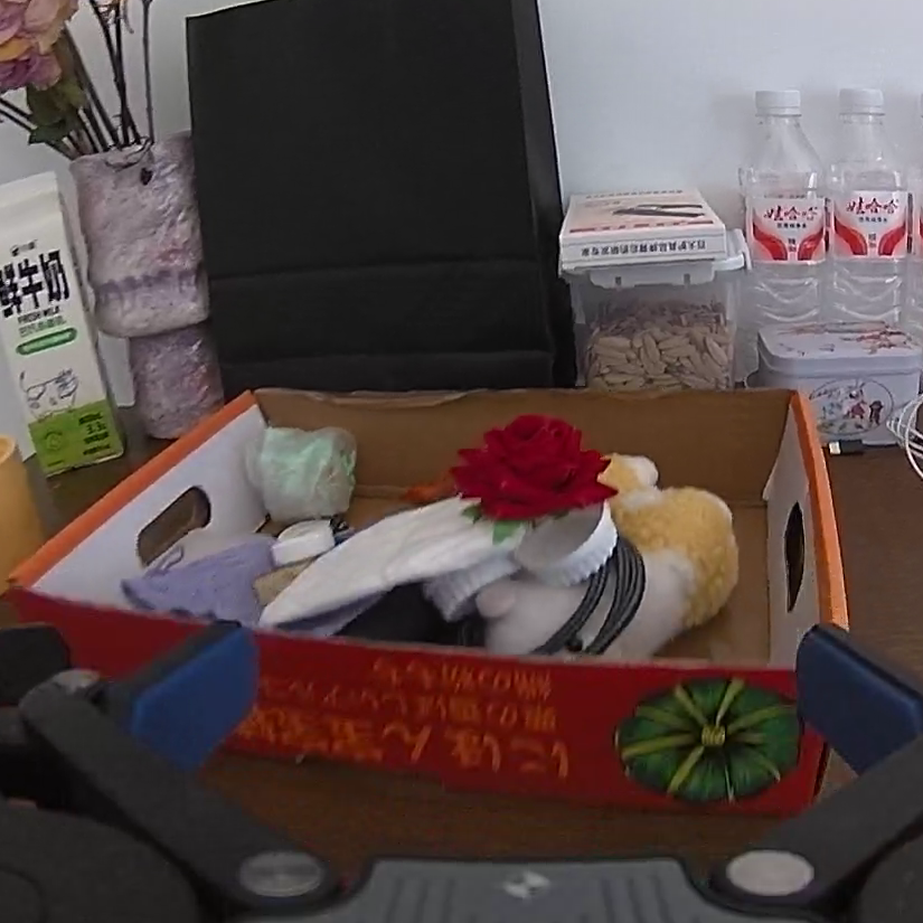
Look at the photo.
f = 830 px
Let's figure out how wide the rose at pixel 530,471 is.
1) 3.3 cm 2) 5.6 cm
2
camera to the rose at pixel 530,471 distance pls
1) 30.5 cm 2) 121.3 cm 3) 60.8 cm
1
